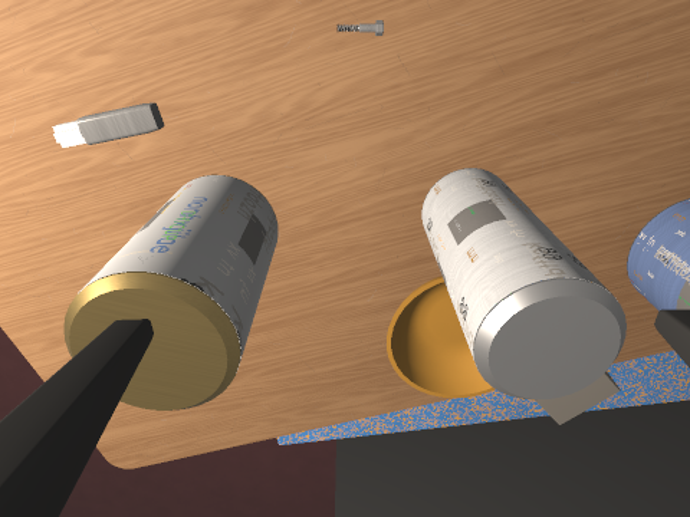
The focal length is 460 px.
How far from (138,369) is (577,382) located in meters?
0.163

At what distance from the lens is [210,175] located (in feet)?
0.856

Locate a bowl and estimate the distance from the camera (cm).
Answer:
(433, 345), 31.9 cm

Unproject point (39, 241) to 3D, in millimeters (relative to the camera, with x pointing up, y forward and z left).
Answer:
(10, 287, 190)

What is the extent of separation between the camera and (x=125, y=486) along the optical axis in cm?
144.8

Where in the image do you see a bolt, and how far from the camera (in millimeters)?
(364, 28), 227 millimeters

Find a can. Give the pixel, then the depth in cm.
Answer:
(519,290), 15.1 cm

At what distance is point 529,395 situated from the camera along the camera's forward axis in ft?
0.549

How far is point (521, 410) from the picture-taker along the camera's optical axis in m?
0.354

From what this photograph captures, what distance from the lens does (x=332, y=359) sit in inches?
13.01

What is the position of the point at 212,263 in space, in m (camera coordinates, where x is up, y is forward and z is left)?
(-0.002, 0.183, 0.053)

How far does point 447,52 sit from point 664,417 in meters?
0.746

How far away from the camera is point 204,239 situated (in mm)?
194

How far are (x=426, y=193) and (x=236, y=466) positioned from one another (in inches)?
53.99

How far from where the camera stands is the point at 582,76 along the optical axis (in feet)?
0.793

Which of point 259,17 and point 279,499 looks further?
point 279,499

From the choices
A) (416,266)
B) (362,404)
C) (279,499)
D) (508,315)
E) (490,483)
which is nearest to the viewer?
(508,315)

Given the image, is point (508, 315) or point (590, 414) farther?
point (590, 414)

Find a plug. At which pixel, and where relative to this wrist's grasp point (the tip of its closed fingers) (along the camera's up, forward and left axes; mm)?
(109, 125), offset (82, 154, 135)

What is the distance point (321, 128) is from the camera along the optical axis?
25.5cm

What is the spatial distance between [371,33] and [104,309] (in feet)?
0.587
